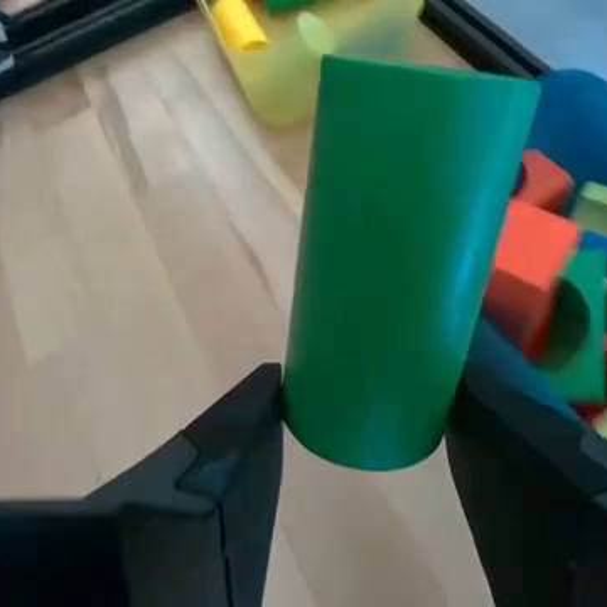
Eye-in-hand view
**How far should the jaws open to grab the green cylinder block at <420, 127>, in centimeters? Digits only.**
2.9

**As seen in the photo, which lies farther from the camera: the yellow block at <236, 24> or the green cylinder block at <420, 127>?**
yellow block

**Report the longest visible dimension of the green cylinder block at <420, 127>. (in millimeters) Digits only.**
63

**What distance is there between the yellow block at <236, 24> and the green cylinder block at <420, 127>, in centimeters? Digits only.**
35.8

